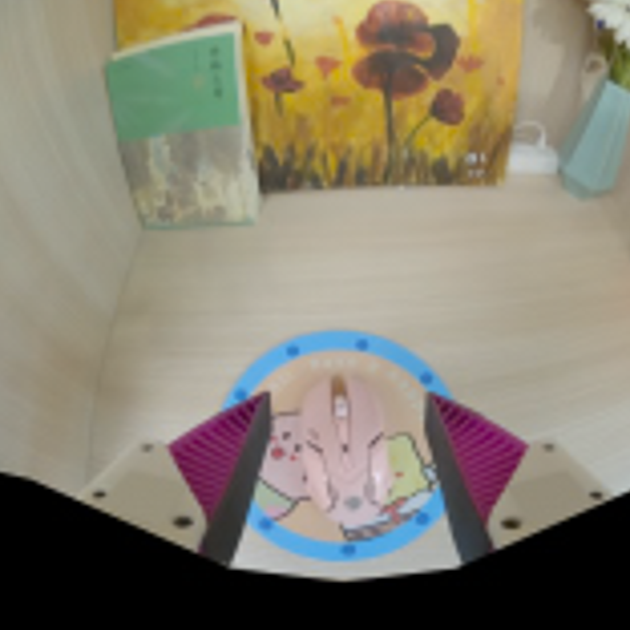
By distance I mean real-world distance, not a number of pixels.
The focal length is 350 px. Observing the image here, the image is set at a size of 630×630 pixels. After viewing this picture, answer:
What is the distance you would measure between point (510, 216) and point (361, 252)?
21.3cm

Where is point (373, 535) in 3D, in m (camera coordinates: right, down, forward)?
(0.042, 0.183, 0.244)

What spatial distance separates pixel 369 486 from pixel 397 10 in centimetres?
45.0

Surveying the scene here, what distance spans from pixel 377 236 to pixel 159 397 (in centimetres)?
29.9

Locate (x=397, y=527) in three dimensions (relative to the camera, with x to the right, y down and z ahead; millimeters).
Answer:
(62, 177, 245)

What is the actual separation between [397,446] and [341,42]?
1.338 feet

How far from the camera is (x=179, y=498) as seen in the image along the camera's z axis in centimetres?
8.3

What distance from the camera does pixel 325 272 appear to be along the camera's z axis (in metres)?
0.382

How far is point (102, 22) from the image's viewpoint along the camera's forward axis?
0.238 metres

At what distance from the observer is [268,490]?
0.271 meters

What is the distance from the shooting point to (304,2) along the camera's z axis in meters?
0.263

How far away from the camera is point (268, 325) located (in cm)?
35.5

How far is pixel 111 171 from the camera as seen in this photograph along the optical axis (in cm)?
35.0

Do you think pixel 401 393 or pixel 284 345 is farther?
pixel 284 345

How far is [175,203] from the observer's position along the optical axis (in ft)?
1.353

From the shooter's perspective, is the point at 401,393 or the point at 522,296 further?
the point at 522,296

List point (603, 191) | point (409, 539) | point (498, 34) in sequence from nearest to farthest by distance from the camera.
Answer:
point (409, 539)
point (498, 34)
point (603, 191)

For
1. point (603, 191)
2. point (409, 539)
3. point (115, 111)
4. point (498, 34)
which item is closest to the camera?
point (409, 539)

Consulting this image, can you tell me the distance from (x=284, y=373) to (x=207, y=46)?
1.108ft

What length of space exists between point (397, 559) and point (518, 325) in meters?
0.259

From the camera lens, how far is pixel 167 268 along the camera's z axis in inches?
15.97

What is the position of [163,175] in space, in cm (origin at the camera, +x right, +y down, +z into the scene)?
(-19.1, -16.3, 38.3)

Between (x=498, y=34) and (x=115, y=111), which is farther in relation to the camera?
(x=115, y=111)
